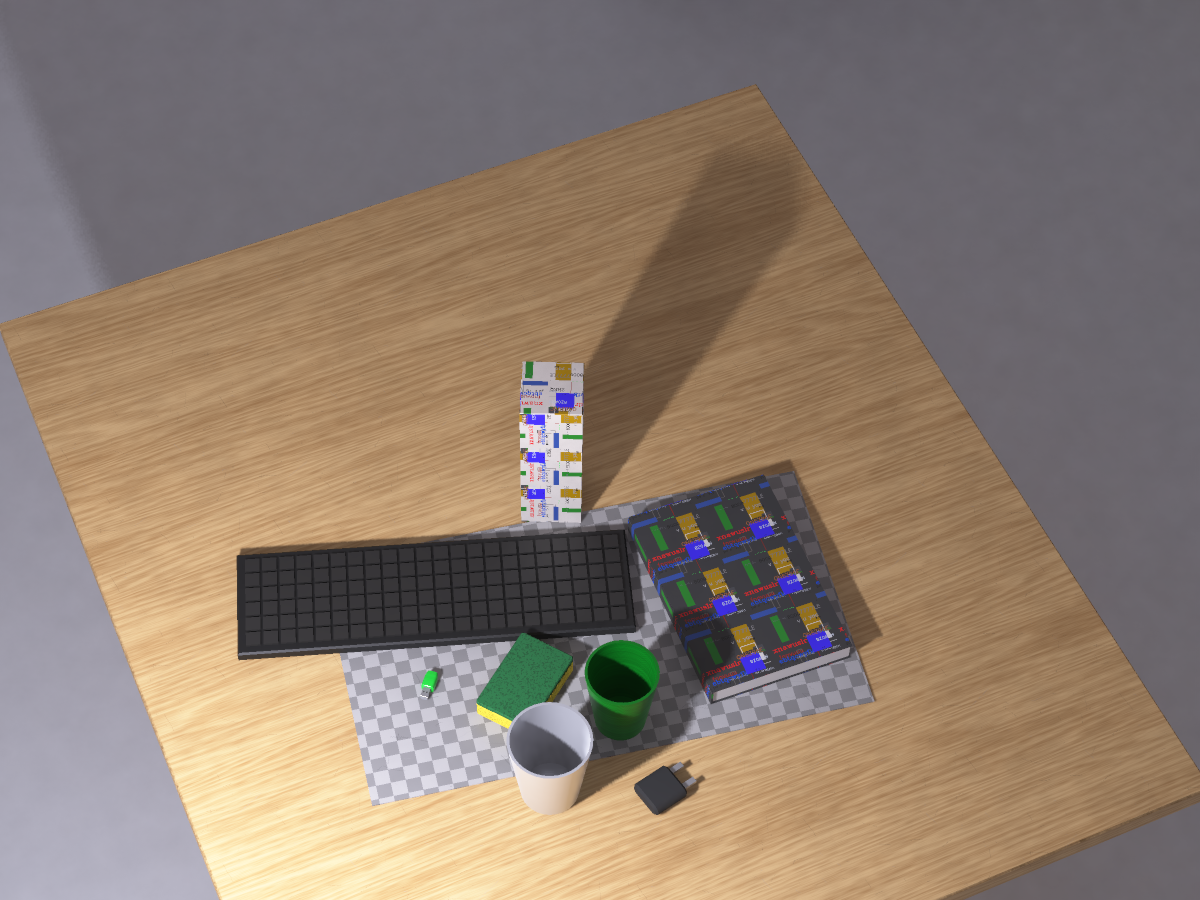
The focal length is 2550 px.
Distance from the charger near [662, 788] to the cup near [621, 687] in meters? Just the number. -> 0.13
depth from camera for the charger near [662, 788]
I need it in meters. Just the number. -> 2.68
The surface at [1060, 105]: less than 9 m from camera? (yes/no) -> Yes
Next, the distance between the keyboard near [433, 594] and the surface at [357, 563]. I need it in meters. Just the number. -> 0.09
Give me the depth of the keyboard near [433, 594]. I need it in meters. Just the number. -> 2.81
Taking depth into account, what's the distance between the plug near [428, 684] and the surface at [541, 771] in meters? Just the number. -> 0.16
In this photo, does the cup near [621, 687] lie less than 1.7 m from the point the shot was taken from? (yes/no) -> No
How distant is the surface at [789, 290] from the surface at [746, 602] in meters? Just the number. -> 0.47
